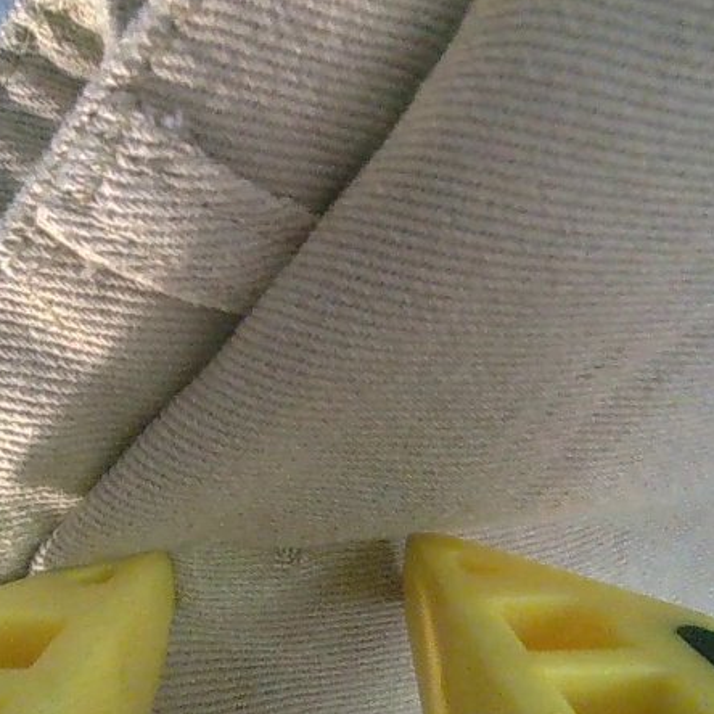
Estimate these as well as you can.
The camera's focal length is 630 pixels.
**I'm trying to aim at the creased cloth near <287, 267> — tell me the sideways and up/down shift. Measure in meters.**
0.001 to the right, then 0.048 up

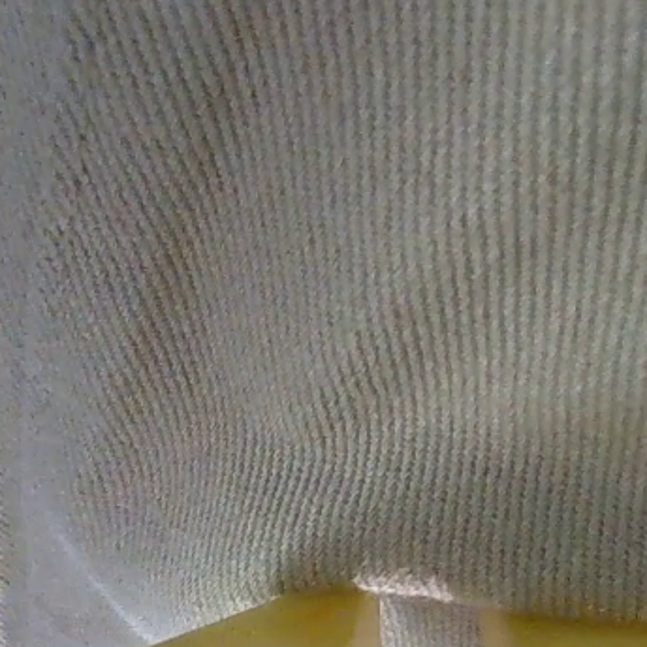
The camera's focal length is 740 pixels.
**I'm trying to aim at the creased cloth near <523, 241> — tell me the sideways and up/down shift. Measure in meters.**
0.007 to the right, then 0.052 up

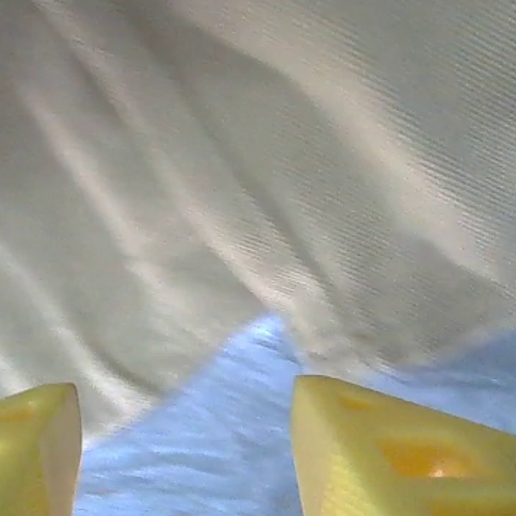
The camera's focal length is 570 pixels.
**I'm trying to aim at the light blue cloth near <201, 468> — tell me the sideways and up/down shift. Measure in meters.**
0.007 to the right, then 0.094 down

